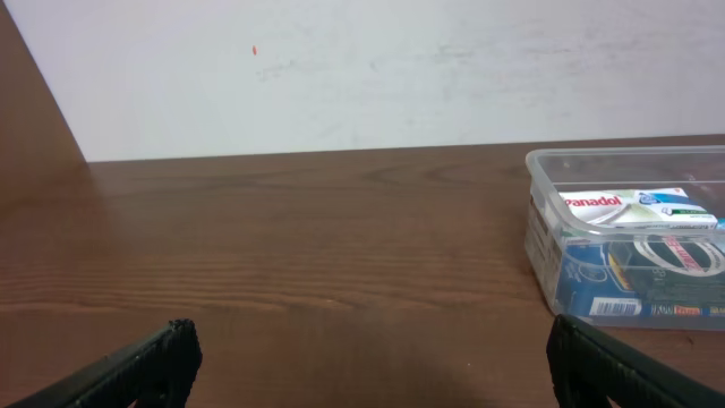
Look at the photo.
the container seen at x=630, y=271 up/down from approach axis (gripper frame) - Down by 8.4cm.
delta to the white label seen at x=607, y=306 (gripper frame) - Right by 18.7cm, down by 12.0cm, forward by 14.6cm.
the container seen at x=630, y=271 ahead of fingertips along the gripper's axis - 14.2cm.
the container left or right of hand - Right.
